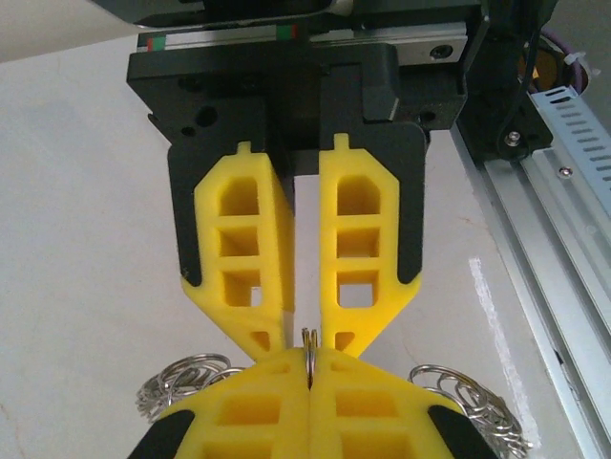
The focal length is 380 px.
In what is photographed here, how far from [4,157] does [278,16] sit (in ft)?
1.65

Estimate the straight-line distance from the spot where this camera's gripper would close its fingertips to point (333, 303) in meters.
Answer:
0.02

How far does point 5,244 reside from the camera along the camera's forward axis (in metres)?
0.38

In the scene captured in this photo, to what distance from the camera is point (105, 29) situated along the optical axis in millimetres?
607

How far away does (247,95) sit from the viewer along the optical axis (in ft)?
0.34

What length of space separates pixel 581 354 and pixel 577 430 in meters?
0.05

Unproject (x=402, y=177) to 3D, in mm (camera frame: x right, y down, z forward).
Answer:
(24, -13, 93)

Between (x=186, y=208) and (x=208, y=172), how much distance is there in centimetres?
1.1

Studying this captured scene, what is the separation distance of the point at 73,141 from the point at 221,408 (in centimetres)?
48.4

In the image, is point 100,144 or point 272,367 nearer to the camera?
point 272,367

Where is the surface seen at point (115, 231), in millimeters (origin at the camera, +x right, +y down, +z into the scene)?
(-183, 3, 360)

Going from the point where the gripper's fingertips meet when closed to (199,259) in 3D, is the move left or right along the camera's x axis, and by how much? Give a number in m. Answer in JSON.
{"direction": "left", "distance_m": 0.030}

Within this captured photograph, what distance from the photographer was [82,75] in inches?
20.48

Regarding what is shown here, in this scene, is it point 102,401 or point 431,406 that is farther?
point 102,401

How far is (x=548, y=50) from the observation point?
1.242 feet

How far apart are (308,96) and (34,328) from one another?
0.34m

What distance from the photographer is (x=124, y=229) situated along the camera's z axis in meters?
0.36

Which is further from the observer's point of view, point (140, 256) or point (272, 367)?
point (140, 256)

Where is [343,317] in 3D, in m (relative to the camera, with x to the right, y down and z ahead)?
(0.010, 0.023, 0.096)

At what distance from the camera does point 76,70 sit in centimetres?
53.0

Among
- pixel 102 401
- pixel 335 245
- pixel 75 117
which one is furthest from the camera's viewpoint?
pixel 75 117

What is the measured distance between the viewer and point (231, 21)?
101mm

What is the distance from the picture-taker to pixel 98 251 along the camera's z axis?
1.153 ft

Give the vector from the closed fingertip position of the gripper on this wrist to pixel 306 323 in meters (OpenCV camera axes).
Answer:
(-0.001, 0.036, 0.188)

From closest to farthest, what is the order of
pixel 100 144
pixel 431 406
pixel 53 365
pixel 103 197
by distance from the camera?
pixel 431 406 < pixel 53 365 < pixel 103 197 < pixel 100 144

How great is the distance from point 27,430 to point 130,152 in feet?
0.90

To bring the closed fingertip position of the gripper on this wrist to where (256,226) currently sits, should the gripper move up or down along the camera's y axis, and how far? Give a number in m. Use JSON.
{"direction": "up", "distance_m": 0.036}
